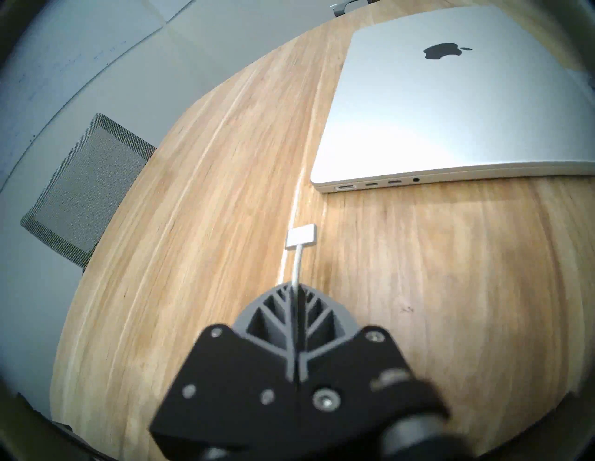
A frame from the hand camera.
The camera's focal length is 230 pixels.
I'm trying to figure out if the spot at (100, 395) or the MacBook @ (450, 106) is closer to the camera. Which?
the MacBook @ (450, 106)
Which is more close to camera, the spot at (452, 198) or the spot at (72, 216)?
the spot at (452, 198)
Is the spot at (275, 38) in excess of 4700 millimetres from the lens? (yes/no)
no
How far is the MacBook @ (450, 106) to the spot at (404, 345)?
157 millimetres
